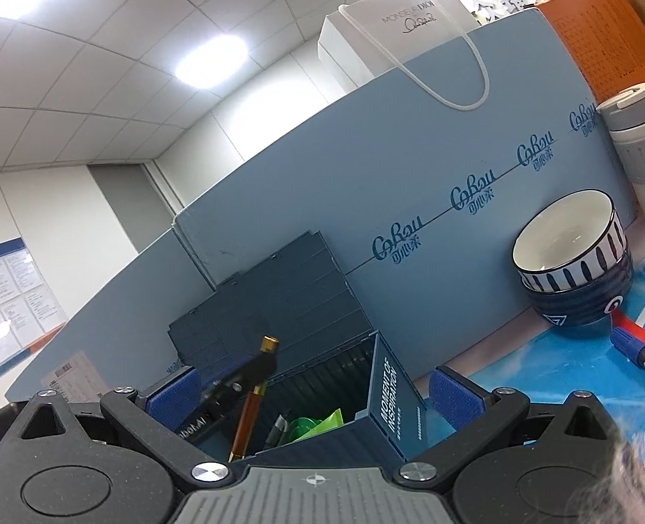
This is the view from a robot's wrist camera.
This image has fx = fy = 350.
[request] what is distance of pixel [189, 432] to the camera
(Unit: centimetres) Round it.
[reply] 15 centimetres
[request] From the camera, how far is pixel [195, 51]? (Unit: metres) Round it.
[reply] 2.43 metres
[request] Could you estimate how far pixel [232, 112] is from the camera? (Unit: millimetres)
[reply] 3695 millimetres
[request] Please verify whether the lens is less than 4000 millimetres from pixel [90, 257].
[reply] yes
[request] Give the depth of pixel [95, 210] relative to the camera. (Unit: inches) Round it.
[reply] 106 inches
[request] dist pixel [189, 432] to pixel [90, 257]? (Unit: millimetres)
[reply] 2845 millimetres
